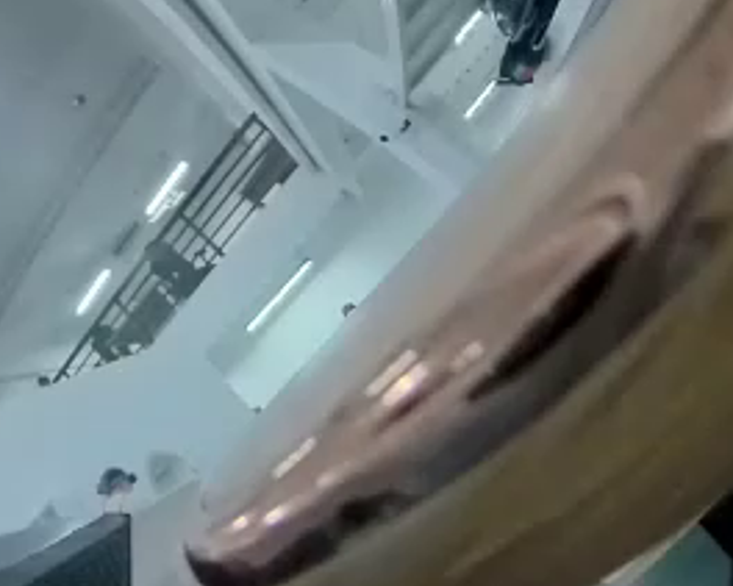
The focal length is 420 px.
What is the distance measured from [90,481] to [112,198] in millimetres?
5320

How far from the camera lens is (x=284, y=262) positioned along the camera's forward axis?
505.7 cm

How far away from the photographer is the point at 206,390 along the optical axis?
113.58 inches

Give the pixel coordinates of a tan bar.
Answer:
[637, 234]

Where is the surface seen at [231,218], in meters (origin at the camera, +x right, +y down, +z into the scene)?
(-1.550, -0.907, 4.750)

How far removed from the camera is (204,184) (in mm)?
4764

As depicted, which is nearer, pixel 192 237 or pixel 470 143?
pixel 470 143

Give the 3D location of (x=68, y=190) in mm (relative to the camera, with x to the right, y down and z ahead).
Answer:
(-4558, -1714, 5345)

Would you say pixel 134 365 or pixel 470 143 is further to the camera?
pixel 134 365

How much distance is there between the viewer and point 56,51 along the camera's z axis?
150.95 inches

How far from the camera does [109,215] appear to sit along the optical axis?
6.495m

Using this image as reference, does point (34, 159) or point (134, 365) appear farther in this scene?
point (34, 159)

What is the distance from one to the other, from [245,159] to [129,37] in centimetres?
260.0

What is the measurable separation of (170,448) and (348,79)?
273.2 centimetres

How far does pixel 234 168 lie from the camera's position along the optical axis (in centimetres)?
475.3

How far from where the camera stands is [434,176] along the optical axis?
1.792 m

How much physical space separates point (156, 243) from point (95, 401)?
2481 millimetres

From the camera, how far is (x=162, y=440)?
9.205 ft
